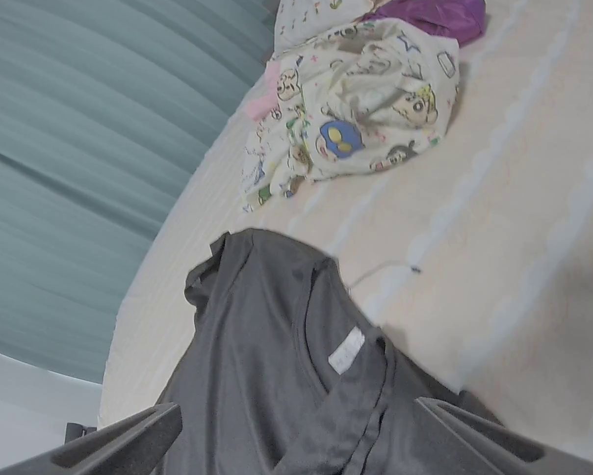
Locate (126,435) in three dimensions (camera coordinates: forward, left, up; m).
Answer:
(0.050, 0.049, -0.055)

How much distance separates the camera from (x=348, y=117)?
21.7 centimetres

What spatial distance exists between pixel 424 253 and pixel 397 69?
17.7 cm

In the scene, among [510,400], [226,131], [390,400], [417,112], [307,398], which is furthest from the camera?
[226,131]

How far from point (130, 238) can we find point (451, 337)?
1800 mm

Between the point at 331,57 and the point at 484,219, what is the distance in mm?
206

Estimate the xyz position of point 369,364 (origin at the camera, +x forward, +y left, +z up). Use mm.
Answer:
(149, -48, -81)

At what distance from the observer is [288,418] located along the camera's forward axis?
0.173 m

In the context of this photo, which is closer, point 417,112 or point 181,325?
point 417,112

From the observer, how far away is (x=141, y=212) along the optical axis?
1.461 meters

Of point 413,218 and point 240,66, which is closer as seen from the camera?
point 413,218

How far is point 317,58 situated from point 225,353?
13.26 inches

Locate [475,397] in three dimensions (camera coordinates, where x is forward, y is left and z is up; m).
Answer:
(0.096, -0.092, -0.076)

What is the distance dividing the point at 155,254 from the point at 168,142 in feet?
2.454

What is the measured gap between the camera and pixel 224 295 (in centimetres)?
33.3

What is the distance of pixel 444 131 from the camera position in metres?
0.202

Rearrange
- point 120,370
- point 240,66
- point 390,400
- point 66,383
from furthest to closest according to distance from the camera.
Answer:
point 66,383 → point 240,66 → point 120,370 → point 390,400

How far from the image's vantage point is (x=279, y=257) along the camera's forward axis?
0.279 metres

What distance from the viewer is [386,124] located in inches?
9.42

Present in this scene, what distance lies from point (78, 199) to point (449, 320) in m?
1.822

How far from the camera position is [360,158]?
0.772 ft

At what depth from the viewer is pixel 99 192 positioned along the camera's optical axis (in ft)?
4.257

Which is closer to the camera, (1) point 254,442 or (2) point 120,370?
(1) point 254,442
